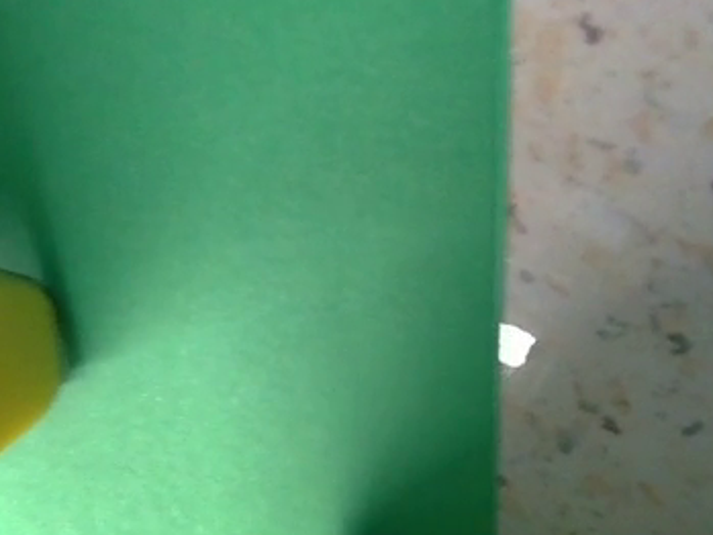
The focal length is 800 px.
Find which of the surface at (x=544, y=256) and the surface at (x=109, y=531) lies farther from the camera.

the surface at (x=109, y=531)

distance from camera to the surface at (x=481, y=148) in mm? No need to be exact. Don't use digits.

sixty-seven millimetres

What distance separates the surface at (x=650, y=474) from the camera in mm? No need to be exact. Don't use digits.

sixty-seven millimetres

